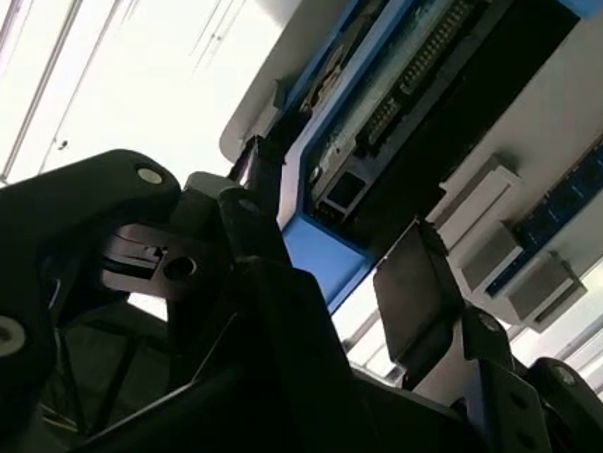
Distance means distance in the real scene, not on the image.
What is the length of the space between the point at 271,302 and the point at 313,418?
0.070 feet

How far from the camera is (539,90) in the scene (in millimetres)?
261

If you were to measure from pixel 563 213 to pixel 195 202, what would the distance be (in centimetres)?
21.5

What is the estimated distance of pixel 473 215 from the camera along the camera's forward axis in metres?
0.285

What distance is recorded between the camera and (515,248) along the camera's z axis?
276 millimetres

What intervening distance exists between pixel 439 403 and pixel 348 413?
4.0cm

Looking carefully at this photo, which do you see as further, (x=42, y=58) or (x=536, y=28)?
(x=42, y=58)

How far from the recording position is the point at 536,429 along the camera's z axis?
87mm

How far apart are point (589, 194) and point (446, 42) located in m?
0.185

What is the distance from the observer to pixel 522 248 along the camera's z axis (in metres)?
0.277

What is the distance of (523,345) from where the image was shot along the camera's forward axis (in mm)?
346

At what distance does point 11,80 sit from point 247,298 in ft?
0.798

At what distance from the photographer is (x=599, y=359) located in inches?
13.82

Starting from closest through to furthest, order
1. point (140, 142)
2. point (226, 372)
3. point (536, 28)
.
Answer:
point (226, 372), point (536, 28), point (140, 142)

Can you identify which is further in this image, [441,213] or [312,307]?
[441,213]

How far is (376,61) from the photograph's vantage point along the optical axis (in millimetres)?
138

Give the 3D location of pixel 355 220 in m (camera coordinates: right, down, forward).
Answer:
(0.013, -0.001, 0.129)

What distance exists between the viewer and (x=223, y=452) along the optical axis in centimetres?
6.8

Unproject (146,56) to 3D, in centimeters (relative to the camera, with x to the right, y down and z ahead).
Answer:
(-7.4, -8.1, 26.7)

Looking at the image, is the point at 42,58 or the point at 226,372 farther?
the point at 42,58

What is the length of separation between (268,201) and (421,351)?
49 mm

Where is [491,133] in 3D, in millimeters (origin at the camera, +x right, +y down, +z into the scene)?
(92, -45, 271)

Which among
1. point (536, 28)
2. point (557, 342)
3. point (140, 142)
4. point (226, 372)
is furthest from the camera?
point (557, 342)
